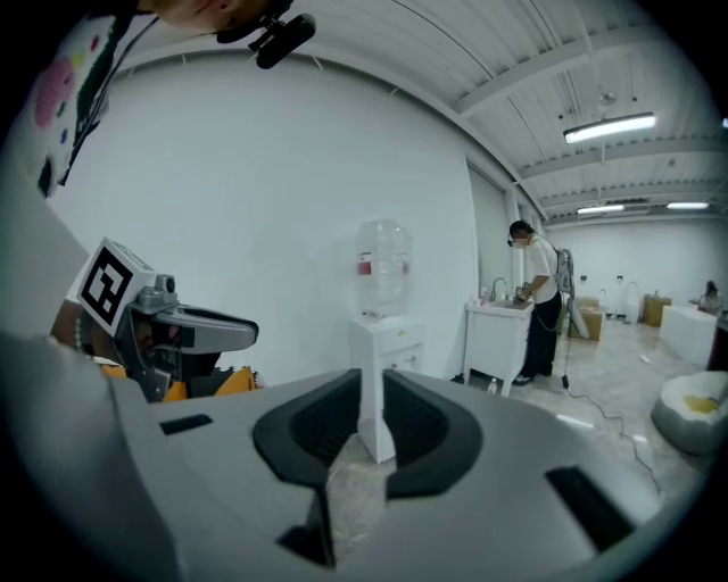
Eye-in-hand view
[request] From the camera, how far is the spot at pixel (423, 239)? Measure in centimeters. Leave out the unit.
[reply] 116.2
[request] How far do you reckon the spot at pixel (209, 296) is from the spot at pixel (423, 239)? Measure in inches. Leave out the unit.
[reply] 51.1
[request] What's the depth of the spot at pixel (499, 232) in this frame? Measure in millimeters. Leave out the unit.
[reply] 2113
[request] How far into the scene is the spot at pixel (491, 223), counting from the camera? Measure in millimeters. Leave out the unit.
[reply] 1995
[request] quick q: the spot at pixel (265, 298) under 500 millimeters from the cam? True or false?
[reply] false
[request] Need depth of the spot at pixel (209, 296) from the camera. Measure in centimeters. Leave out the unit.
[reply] 61.9
